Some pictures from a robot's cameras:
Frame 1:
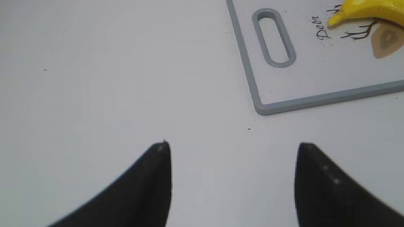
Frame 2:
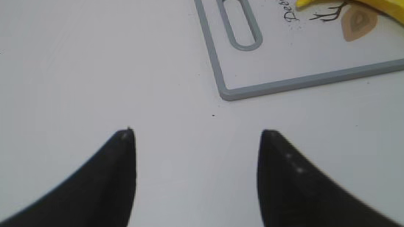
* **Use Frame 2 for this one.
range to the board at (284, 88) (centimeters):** 39
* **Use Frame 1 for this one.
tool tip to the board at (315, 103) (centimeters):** 29
